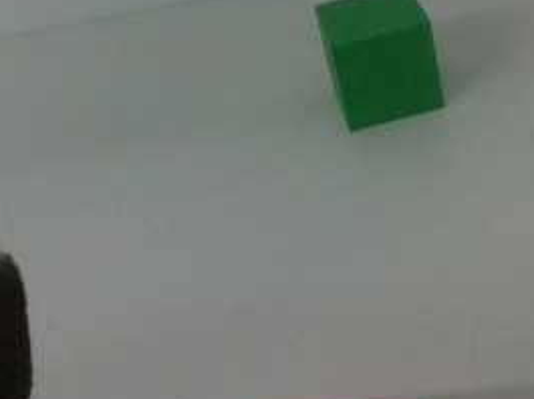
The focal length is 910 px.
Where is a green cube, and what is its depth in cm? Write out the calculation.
Position in the image: (373, 23)
Edges: (331, 69), (432, 42)
Size in the image = √((432 - 331)² + (69 - 42)²) = 105 px
Actual size ≈ 5.0 cm
Depth = focal length · actual size / size in the image = 910 · 5.0 / 105 = 43.3 cm
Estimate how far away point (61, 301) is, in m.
0.396
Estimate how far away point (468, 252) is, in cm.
36.4
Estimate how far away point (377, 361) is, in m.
0.327
